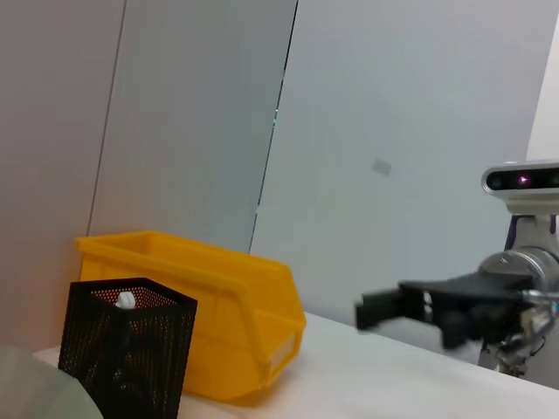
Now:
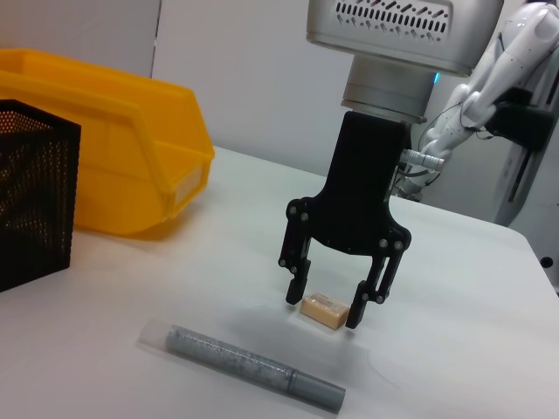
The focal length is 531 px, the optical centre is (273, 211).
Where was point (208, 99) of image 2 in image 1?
[300, 269]
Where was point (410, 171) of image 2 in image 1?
[513, 338]
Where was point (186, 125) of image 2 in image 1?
[281, 296]
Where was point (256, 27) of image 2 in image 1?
[344, 206]
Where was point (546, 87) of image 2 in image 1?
out of view
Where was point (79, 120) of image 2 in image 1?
[195, 295]
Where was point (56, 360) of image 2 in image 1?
out of view
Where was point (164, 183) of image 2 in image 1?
[262, 352]
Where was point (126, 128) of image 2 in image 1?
[231, 301]
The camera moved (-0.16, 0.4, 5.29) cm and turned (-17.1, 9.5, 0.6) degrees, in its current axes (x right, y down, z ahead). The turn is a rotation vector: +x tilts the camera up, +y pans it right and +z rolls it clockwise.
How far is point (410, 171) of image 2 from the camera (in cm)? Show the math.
Same point in image 1: (513, 338)
Lens distortion: small
Corrected for the turn = (513, 338) rotated by (17.1, -9.5, -0.6) degrees = (409, 172)
Shift in x = 409 - 410 = -1 px, too small to triangulate
Depth by eye: about 201.5 cm
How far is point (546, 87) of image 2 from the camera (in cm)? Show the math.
Same point in image 1: out of view, so can't triangulate
Depth by eye: about 183.6 cm
